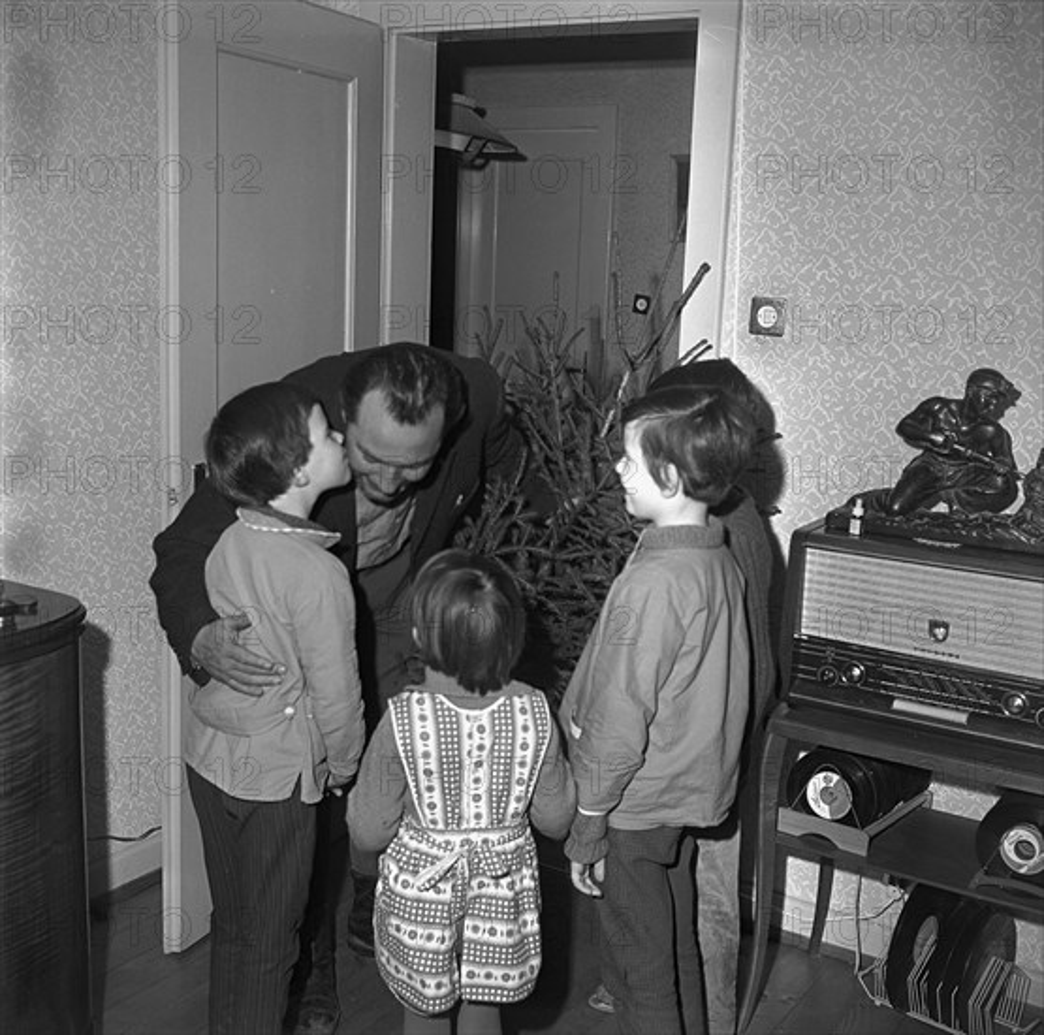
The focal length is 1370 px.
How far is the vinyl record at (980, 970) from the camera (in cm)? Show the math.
Edges: (1001, 911), (964, 1034)
Real span ~ 26.4 cm
Span in pixels = sqrt((1001 - 964)**2 + (1034 - 911)**2) = 128 px
Distance from the camera = focal length * real span / span in pixels = 1370 * 26.4 / 128 = 282.6 cm
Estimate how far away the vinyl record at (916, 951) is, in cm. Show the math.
Edges: (946, 891), (891, 1005)
Real span ~ 26.6 cm
Span in pixels = sqrt((946 - 891)**2 + (1005 - 891)**2) = 127 px
Distance from the camera = focal length * real span / span in pixels = 1370 * 26.6 / 127 = 286.9 cm
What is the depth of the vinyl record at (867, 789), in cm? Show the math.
Edges: (794, 764), (923, 792)
Real span ~ 27.0 cm
Span in pixels = sqrt((923 - 794)**2 + (792 - 764)**2) = 132 px
Distance from the camera = focal length * real span / span in pixels = 1370 * 27.0 / 132 = 280.2 cm
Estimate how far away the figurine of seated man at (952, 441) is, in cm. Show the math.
Edges: (978, 368), (977, 513)
Real span ~ 28.7 cm
Span in pixels = sqrt((978 - 977)**2 + (513 - 368)**2) = 145 px
Distance from the camera = focal length * real span / span in pixels = 1370 * 28.7 / 145 = 271.2 cm
